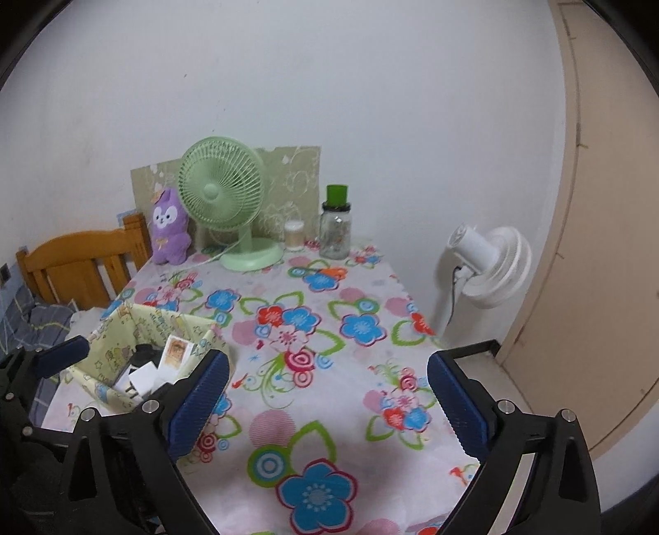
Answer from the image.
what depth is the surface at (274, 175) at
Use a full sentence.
From the viewpoint of this photo, the surface at (274, 175) is 25.7 in away.
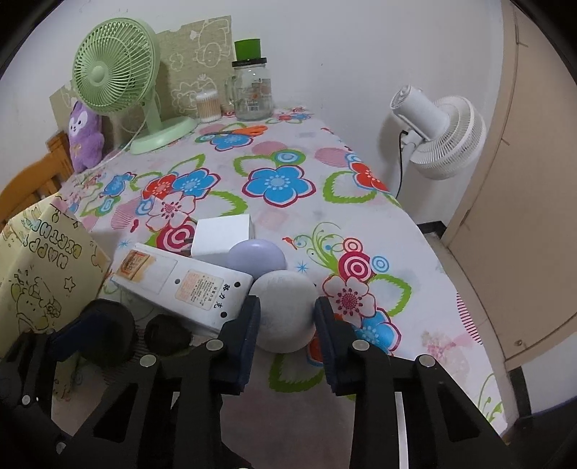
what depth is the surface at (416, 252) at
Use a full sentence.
From the viewpoint of this photo, the surface at (416, 252) is 6.9 in away.
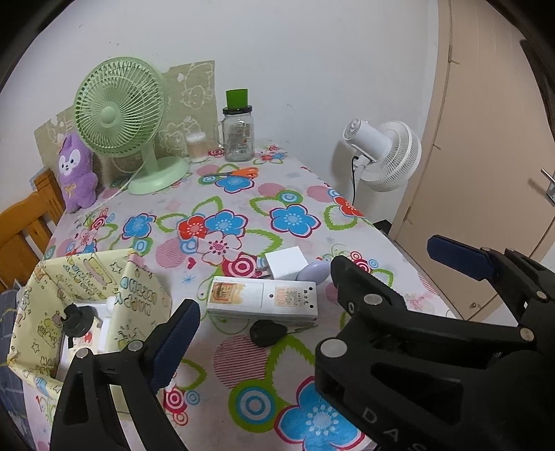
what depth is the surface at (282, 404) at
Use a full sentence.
From the viewpoint of this photo, the surface at (282, 404) is 6.3 in away.
